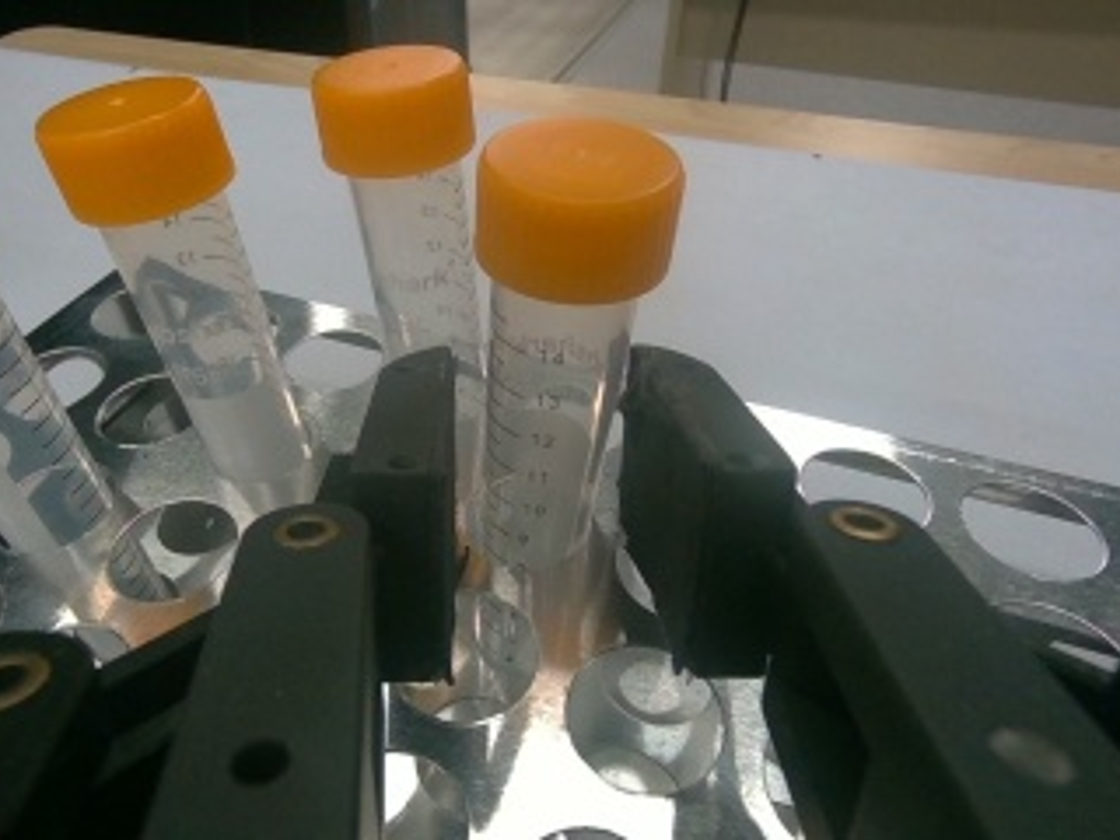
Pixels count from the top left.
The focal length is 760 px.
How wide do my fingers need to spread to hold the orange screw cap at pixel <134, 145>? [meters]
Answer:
0.019 m
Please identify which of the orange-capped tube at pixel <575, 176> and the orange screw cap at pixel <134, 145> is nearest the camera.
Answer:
The orange-capped tube
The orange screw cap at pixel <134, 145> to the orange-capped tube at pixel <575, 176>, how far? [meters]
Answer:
0.053 m
